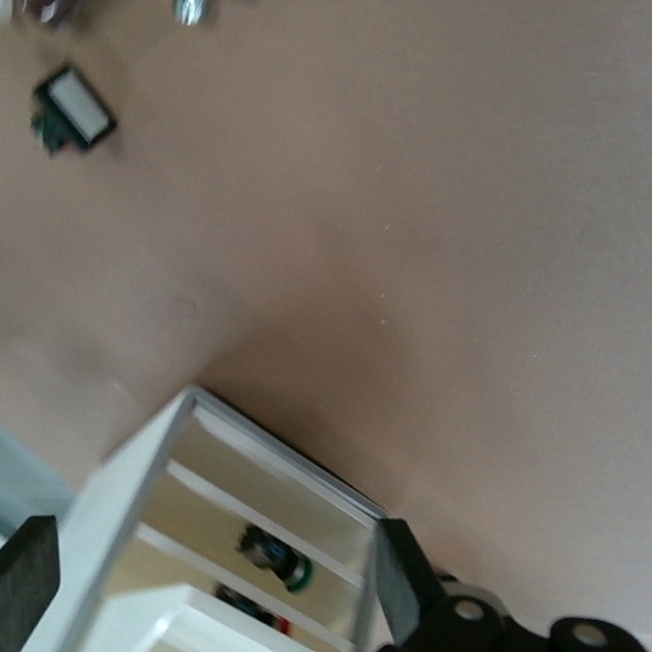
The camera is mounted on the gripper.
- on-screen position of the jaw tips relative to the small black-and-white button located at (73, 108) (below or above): below
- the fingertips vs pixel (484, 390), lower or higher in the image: lower
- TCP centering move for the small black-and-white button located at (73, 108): 10.6 cm left, then 19.7 cm up
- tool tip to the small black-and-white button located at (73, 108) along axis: 20.6 cm
